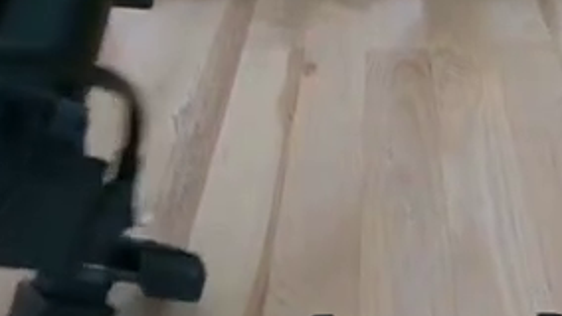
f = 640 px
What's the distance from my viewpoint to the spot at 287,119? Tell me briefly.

The spot at 287,119 has a depth from the camera of 43.0 centimeters.

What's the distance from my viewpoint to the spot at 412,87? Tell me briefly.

The spot at 412,87 has a depth from the camera of 44.3 centimeters.

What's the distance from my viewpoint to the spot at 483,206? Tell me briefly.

The spot at 483,206 has a depth from the camera of 34.6 centimeters.

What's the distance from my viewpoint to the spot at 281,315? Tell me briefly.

The spot at 281,315 has a depth from the camera of 30.7 centimeters.

